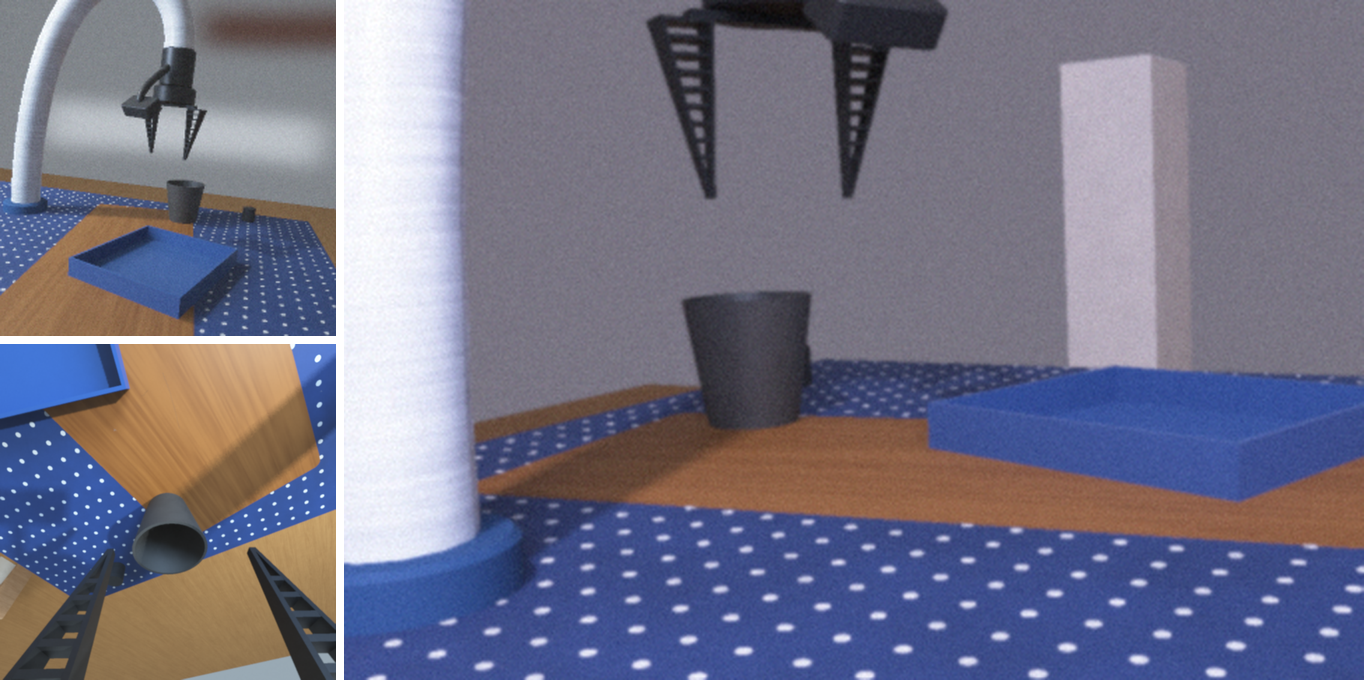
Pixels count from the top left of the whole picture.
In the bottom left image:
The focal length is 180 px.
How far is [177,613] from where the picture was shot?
2.086 metres

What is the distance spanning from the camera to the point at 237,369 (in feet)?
0.586

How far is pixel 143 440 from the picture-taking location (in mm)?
213

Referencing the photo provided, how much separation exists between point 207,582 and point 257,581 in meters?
0.508

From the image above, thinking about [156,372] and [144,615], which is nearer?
[156,372]

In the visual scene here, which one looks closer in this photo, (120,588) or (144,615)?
(120,588)

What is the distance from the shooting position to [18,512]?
0.854 feet

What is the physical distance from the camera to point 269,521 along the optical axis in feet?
0.962

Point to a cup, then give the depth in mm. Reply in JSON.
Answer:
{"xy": [168, 539], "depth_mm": 262}

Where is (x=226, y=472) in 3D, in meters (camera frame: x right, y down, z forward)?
(0.079, -0.053, 0.240)

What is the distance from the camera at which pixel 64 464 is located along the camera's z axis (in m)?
0.224

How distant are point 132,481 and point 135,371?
0.118 m

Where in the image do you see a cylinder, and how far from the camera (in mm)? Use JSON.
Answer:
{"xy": [117, 574], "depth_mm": 309}

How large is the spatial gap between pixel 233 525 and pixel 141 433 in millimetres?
197

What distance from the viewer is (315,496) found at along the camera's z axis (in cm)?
26.9

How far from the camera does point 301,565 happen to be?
1697 millimetres

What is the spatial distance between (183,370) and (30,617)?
2.710m

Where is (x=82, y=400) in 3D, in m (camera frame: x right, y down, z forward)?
(-0.089, -0.116, 0.187)

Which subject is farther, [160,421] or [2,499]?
[2,499]
